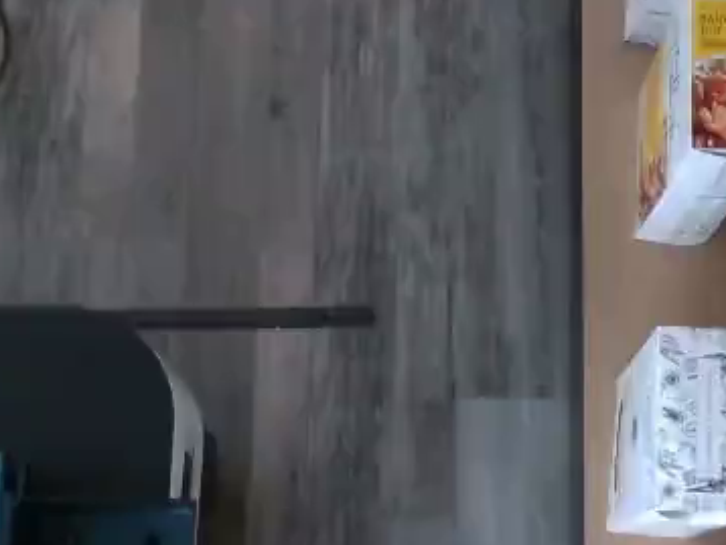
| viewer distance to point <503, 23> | 111.5 cm. |
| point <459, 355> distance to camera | 102.9 cm. |
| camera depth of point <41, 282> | 107.1 cm. |
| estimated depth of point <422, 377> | 102.7 cm. |
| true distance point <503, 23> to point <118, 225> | 39.0 cm. |
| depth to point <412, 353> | 103.2 cm. |
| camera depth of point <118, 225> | 107.7 cm. |
